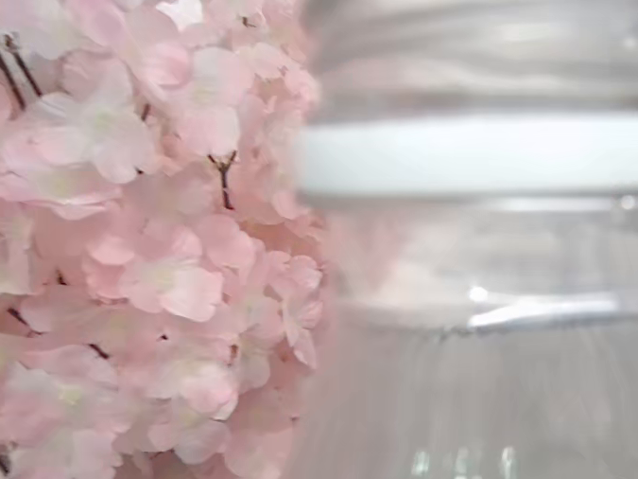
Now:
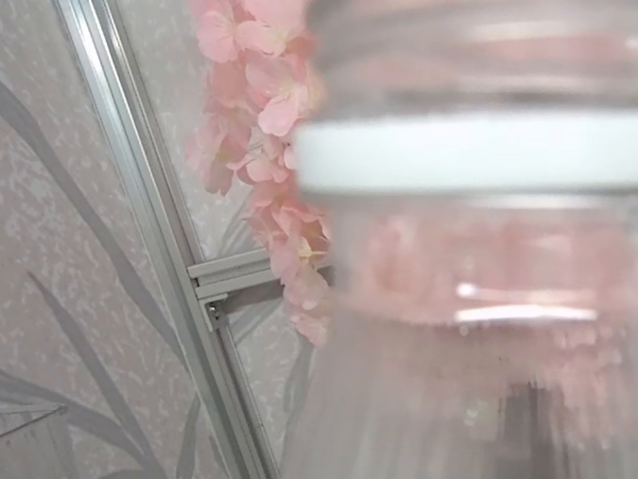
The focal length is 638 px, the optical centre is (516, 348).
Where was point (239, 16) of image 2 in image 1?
out of view
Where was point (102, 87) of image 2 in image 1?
out of view
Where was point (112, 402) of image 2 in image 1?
out of view
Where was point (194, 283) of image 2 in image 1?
out of view
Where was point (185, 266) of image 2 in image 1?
out of view
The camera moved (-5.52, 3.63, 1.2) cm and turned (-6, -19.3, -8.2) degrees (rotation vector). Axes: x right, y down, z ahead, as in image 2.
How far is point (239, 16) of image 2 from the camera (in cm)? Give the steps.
Same point in image 1: out of view, so can't triangulate
Depth ≈ 33.3 cm
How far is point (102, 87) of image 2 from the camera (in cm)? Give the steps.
Same point in image 1: out of view, so can't triangulate
Depth ≈ 54.8 cm
